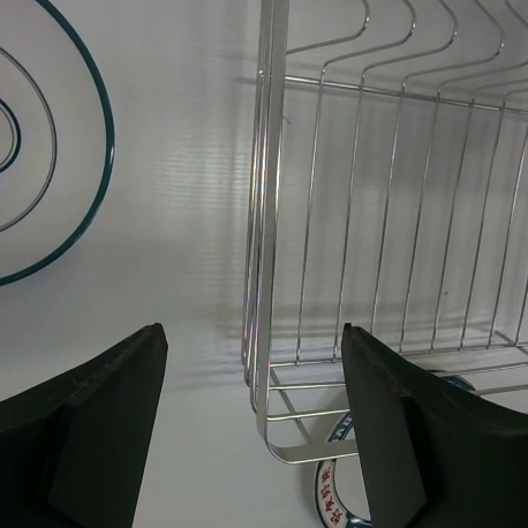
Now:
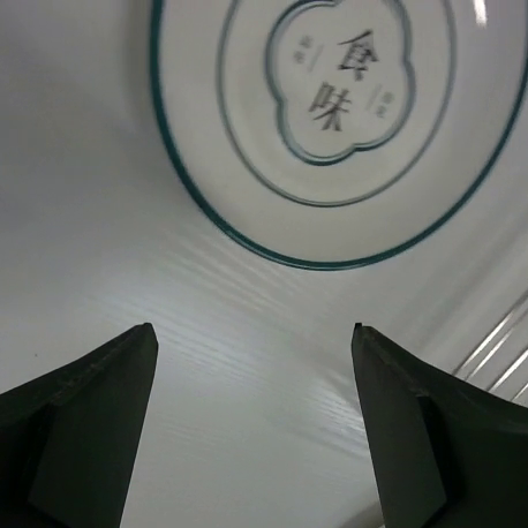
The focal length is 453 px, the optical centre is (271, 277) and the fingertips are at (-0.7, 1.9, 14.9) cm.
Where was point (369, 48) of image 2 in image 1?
out of view
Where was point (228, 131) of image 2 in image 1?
out of view
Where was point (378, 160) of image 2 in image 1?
[25, 166]
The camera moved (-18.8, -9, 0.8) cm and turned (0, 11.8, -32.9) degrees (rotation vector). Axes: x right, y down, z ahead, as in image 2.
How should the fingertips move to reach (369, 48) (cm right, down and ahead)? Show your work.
In image 1: out of view, so can't triangulate
Depth by eye ≈ 20.0 cm
Right of the camera = (x - centre x) * depth / focal length = (369 - 271) * 20.0 / 453 = 4.3 cm
Down from the camera = (y - centre y) * depth / focal length = (48 - 277) * 20.0 / 453 = -10.1 cm
Offset = (right, down, depth) - fingertips = (4.3, -10.1, 20.0) - (-0.7, 1.9, 14.9) = (5.0, -12.0, 5.1) cm
Between the fingers? no
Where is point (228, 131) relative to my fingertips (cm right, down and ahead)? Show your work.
In image 1: out of view, so can't triangulate
Depth by eye ≈ 19.4 cm
Right of the camera = (x - centre x) * depth / focal length = (228 - 271) * 19.4 / 453 = -1.8 cm
Down from the camera = (y - centre y) * depth / focal length = (131 - 277) * 19.4 / 453 = -6.3 cm
Offset = (right, down, depth) - fingertips = (-1.8, -6.3, 19.4) - (-0.7, 1.9, 14.9) = (-1.1, -8.2, 4.5) cm
Between the fingers? no
